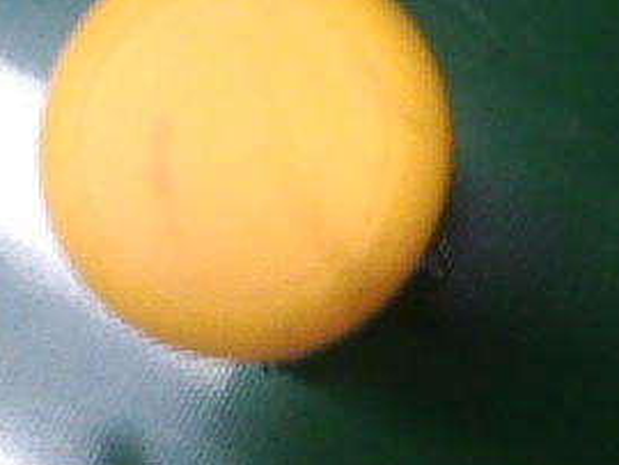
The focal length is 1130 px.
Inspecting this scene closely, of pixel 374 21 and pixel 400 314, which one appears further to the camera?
pixel 400 314

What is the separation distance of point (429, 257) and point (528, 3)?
42 millimetres

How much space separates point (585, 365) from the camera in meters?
0.17

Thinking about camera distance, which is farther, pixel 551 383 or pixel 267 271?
pixel 551 383

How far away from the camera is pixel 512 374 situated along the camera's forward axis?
169 millimetres

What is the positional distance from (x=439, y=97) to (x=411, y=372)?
0.07m

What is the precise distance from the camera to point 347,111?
0.339 ft

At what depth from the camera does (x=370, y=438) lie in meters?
0.17

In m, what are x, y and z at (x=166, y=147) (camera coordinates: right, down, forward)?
(-0.013, -0.008, 0.104)

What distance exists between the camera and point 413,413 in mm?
169

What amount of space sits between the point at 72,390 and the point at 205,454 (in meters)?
0.02

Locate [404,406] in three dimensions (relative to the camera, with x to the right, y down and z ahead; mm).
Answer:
(14, 26, 169)

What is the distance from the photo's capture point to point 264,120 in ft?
0.34

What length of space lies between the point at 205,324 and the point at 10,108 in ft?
0.28

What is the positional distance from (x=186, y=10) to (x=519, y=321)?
8.3 centimetres

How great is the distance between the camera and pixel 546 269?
16.9 centimetres

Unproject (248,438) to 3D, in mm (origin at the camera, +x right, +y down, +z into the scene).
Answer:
(-9, 31, 170)

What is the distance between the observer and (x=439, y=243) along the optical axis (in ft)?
0.56

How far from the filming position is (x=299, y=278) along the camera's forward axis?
0.10 meters

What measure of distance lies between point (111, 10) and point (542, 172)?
0.270 feet

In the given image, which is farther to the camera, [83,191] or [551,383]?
[551,383]
